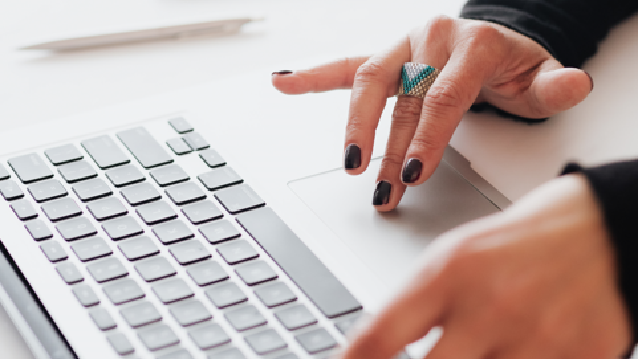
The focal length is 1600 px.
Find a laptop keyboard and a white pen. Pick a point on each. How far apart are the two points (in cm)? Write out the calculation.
Laptop keyboard: pixel (191, 293), depth ≈ 77.1 cm
White pen: pixel (146, 36), depth ≈ 99.1 cm
Offset across the image ≈ 13.9 cm
Depth offset = 99.1 - 77.1 = 22.0 cm
Straight-line distance = √(offset across the image² + depth offset²) = √(13.9² + 22.0²) = 26.0 cm
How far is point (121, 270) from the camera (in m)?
0.783
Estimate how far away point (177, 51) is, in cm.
98.5
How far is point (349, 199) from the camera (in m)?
0.854
